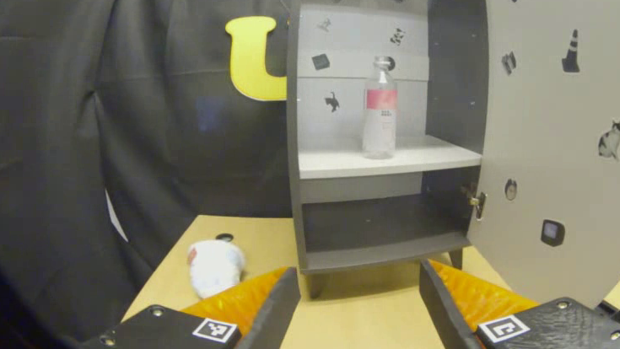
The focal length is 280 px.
Give me the depth of the pale grey sticker-dotted cabinet door. Give it in meters. -> about 0.194 m
So how far away from us is the tall grey open-fronted cabinet at (305, 79) in this picture in meters? -> about 0.636 m
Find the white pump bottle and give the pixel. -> can't see any white pump bottle
